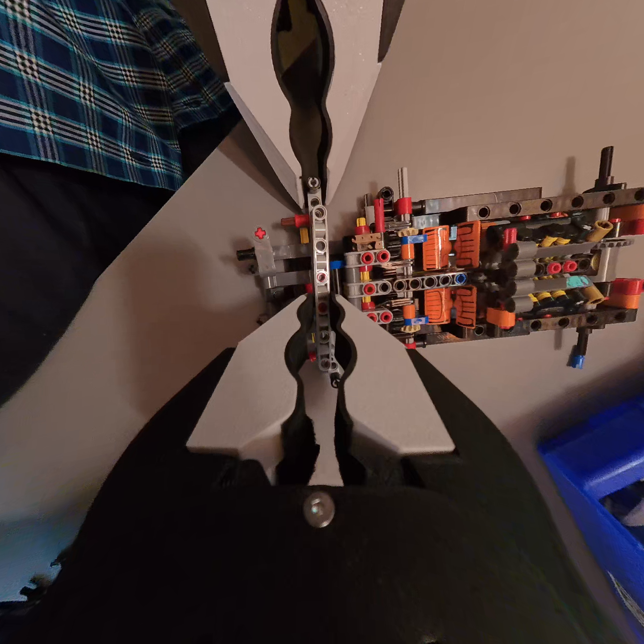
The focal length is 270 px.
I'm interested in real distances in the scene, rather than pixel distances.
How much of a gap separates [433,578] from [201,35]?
0.161 m

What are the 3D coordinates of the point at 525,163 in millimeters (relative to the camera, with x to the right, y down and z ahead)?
(122, -95, 162)

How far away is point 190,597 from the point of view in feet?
0.130

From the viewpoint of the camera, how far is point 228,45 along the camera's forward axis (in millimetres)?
98

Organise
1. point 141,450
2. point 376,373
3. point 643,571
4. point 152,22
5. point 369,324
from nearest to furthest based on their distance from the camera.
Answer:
point 141,450, point 376,373, point 369,324, point 643,571, point 152,22

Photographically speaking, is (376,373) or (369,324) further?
(369,324)

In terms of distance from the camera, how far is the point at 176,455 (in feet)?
0.202

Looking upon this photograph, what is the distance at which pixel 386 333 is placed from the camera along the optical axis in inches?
4.00

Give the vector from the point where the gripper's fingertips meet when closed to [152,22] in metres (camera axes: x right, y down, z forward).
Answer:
(-0.133, -0.218, 0.058)

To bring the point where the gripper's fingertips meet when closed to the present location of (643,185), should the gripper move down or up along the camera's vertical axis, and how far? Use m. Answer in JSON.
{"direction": "up", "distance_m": 0.068}

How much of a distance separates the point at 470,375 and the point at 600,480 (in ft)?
0.264

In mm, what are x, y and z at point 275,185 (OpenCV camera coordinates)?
(-28, -83, 164)

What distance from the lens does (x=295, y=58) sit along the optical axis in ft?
0.497

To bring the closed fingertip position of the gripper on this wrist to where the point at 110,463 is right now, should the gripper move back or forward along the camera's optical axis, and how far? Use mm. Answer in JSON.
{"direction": "forward", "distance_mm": 50}

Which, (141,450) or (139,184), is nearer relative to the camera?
(141,450)

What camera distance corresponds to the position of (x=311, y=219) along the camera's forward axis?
13.8 cm

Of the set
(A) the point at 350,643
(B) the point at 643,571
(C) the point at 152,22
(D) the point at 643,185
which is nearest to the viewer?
(A) the point at 350,643

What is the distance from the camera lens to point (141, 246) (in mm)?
171

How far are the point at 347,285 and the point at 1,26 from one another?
0.562 ft

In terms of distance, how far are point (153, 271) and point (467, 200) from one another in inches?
7.71

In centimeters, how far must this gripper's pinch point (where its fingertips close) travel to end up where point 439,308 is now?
7.0

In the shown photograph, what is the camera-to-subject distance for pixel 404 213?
0.142m

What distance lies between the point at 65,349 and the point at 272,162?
0.186m

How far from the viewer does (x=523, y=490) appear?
0.056m

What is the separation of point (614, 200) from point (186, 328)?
0.257 metres

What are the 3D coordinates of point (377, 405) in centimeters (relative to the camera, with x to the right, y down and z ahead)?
(1.5, 2.3, 7.4)

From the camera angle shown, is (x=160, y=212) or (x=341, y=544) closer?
(x=341, y=544)
